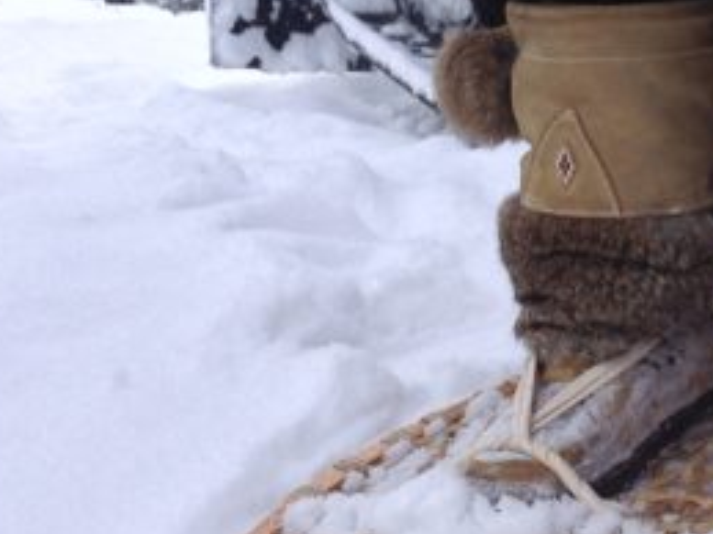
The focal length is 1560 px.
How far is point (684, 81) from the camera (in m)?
0.964
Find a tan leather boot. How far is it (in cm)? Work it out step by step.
Location: (618, 227)
Opposite edges: (601, 485), (634, 6)
Apparent size = sqrt((634 - 601)**2 + (485 - 6)**2) = 480 px
Real size ~ 30.4 cm
Distance = focal length * real size / apparent size = 1560 * 30.4 / 480 = 98.8 cm
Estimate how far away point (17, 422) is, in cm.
111.2
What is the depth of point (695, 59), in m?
0.965
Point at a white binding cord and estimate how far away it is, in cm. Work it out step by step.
Location: (557, 411)
Opposite edges: (532, 461), (651, 337)
Apparent size = sqrt((651 - 532)**2 + (461 - 337)**2) = 172 px
Real size ~ 10.7 cm
Distance = focal length * real size / apparent size = 1560 * 10.7 / 172 = 97.0 cm
